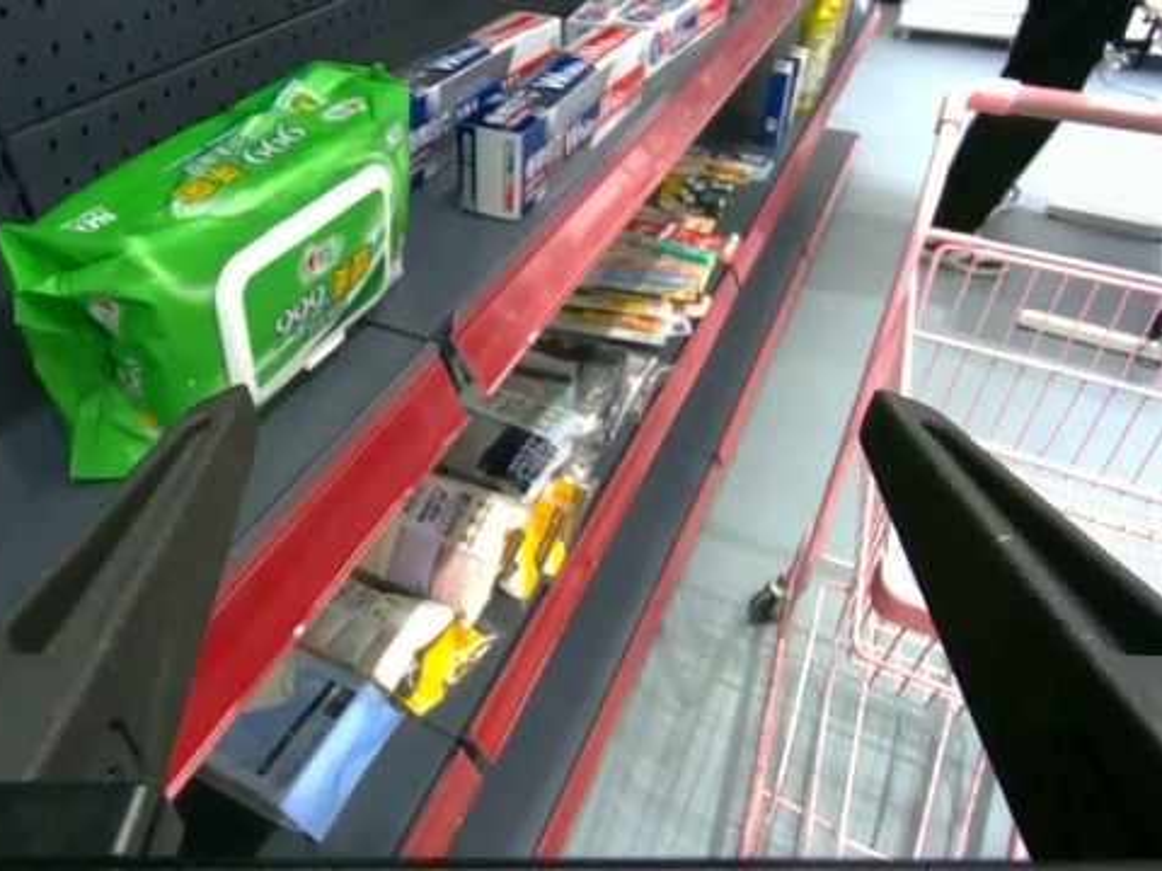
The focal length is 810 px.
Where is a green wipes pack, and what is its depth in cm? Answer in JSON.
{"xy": [202, 269], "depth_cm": 29.5}
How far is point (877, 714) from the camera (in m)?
1.244
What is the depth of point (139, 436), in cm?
33.3
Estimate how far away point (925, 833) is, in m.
1.124
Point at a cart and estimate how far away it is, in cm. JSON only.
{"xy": [1131, 431], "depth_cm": 168.7}
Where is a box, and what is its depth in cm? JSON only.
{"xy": [298, 748], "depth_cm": 64.3}
